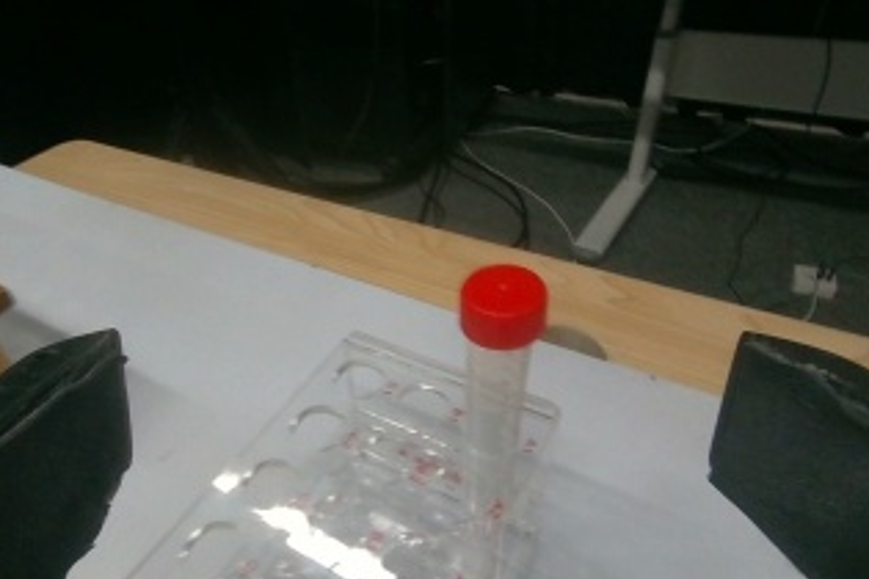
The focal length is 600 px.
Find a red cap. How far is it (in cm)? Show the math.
Location: (503, 293)
Endpoints: (462, 307), (544, 307)
Size in pixels = 544 - 462 = 82 px
Actual size ≈ 1.9 cm
Depth = focal length · actual size / size in pixels = 600 · 1.9 / 82 = 13.9 cm
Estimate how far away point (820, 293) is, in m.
1.188
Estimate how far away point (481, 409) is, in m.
0.164
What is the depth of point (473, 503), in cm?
16.6
